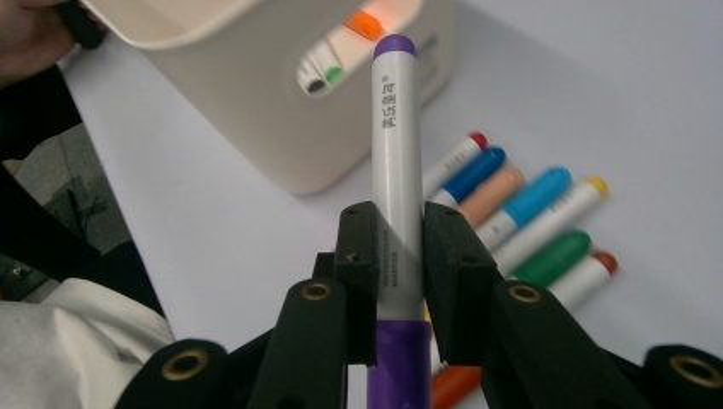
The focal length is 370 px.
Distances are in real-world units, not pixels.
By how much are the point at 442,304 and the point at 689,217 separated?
20.3 cm

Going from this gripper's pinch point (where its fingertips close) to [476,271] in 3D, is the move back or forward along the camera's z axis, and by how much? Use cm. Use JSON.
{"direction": "back", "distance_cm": 3.9}

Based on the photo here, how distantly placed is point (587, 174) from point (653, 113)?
0.06 metres

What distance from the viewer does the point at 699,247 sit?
19.4 cm

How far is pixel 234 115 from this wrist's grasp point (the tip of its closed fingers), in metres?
0.10

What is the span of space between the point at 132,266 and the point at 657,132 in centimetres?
48.0

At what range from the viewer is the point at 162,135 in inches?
12.99

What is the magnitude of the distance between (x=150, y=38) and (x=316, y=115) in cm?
20.4

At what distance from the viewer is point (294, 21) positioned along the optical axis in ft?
0.50

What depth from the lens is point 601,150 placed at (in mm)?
229

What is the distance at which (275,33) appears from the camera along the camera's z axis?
150 mm

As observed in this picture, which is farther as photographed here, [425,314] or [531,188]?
[531,188]

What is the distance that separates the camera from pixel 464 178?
22.9cm

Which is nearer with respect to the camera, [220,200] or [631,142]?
[631,142]

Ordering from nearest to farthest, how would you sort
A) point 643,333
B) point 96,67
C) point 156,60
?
point 156,60 → point 643,333 → point 96,67

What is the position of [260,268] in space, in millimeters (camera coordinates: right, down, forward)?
(-68, 42, 251)

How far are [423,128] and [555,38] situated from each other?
12.1cm

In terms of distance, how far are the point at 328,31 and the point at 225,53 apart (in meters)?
0.05

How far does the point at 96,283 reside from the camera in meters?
0.38

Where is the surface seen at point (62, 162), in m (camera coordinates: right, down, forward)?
(-1.164, -0.169, 1.431)

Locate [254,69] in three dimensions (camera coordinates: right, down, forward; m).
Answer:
(-0.045, -0.058, 0.156)

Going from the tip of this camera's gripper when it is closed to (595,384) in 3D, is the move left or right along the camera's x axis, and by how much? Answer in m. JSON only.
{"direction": "right", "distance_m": 0.022}

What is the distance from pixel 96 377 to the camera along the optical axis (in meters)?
0.31

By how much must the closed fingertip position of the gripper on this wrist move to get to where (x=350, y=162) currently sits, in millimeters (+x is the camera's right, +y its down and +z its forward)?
(-16, -38, 140)

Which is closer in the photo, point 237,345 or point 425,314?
point 425,314

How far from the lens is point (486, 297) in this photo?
7.5cm

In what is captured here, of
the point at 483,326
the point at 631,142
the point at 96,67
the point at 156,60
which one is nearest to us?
the point at 483,326
